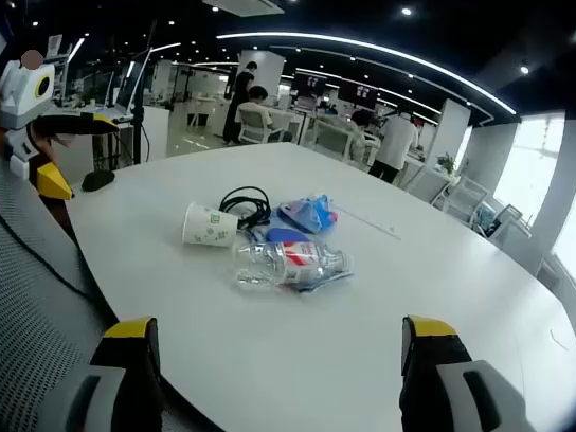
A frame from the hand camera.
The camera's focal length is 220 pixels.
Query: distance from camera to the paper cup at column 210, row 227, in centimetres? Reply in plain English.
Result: The camera sees the paper cup at column 210, row 227 at a depth of 33.3 centimeters.
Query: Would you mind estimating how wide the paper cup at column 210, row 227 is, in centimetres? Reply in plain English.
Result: In reality, the paper cup at column 210, row 227 is 5.9 centimeters wide.
